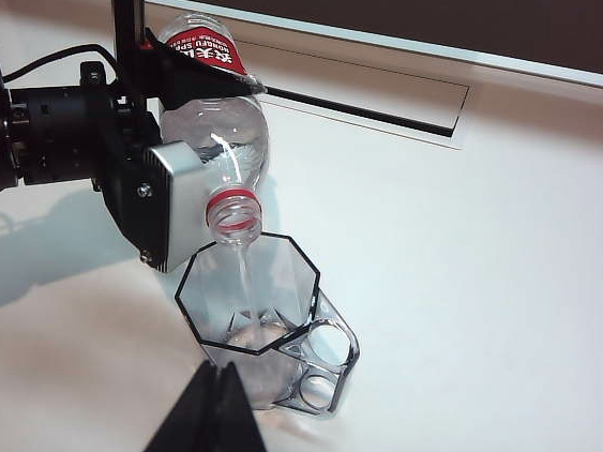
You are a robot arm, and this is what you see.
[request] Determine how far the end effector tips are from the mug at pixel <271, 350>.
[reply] Right now, the mug at pixel <271, 350> is 6.2 inches from the gripper tips.
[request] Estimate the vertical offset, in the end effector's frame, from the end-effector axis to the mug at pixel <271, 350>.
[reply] The TCP, moving up or down in the gripper's own frame to center on the mug at pixel <271, 350>, needs to go 4.5 inches down.
